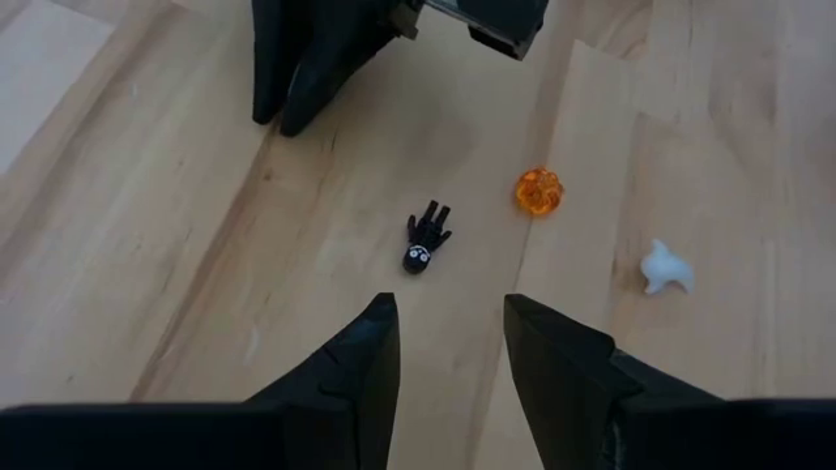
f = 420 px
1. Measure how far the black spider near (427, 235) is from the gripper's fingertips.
9.1 cm.
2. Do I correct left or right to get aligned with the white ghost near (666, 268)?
Right.
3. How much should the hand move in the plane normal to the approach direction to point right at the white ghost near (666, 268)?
Right: 11.4 cm, down: 3.1 cm.
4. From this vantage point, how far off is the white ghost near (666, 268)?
21.3 cm.
